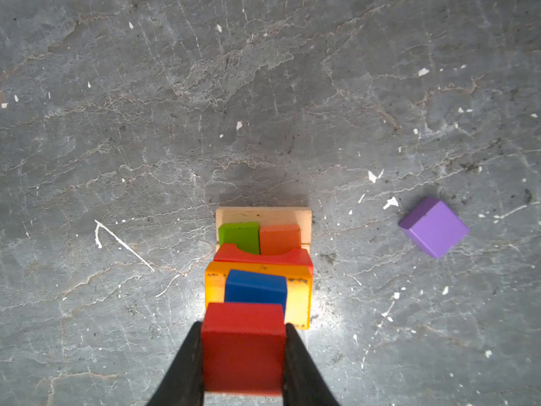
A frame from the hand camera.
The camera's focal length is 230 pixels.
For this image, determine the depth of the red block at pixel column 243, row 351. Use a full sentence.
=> From the viewpoint of this photo, the red block at pixel column 243, row 351 is 8.1 cm away.
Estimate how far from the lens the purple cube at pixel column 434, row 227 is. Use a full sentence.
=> The z-distance from the camera to the purple cube at pixel column 434, row 227 is 17.6 cm.
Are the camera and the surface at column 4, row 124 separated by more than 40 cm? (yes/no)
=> No
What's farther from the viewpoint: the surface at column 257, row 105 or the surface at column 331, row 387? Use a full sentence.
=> Of the surface at column 257, row 105 and the surface at column 331, row 387, the one farther from the camera is the surface at column 331, row 387.
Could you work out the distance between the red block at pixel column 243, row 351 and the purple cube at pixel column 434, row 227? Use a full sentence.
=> The actual distance between the red block at pixel column 243, row 351 and the purple cube at pixel column 434, row 227 is close to 16.1 cm.
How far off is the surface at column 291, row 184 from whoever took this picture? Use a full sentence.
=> Seen from the camera, the surface at column 291, row 184 lies at a depth of 18.7 cm.
